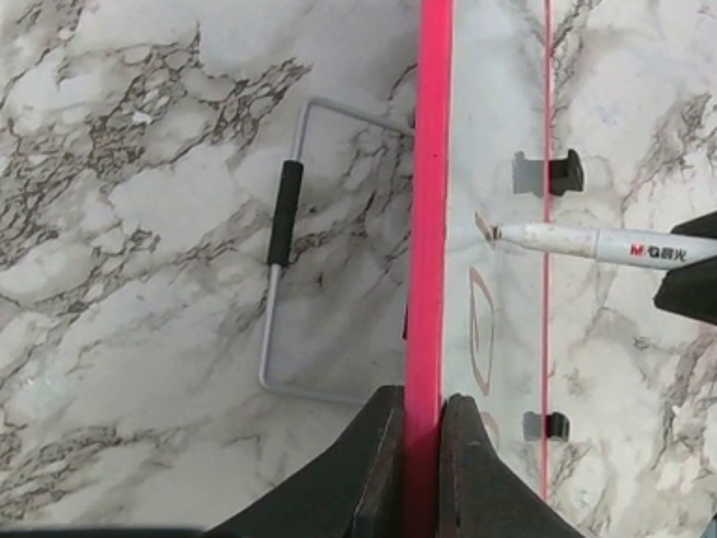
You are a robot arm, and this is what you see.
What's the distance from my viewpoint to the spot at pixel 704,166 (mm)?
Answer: Roughly 502mm
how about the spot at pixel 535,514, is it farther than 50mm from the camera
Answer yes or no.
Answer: Yes
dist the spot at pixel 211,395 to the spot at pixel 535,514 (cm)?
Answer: Roughly 27.9cm
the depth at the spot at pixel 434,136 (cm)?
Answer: Roughly 13.9cm
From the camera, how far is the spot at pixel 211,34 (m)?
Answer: Roughly 0.381m
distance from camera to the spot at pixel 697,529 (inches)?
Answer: Roughly 17.4in
